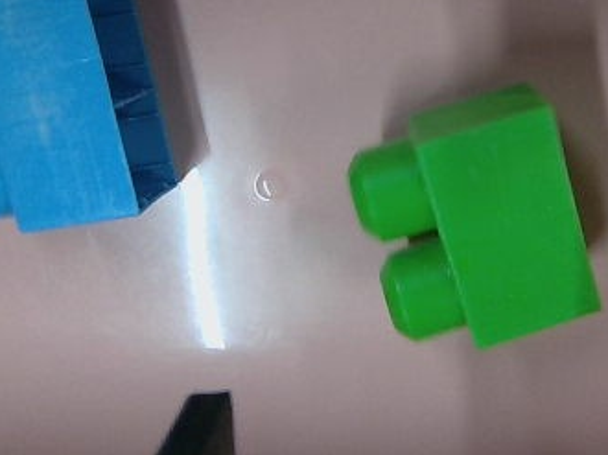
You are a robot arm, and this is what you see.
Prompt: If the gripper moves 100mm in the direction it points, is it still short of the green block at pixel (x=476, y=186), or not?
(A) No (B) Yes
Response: A

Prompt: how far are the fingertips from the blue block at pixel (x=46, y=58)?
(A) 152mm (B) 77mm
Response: A

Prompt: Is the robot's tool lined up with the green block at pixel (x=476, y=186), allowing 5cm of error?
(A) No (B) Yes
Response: B

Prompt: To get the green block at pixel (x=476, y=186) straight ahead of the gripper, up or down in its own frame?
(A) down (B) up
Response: B

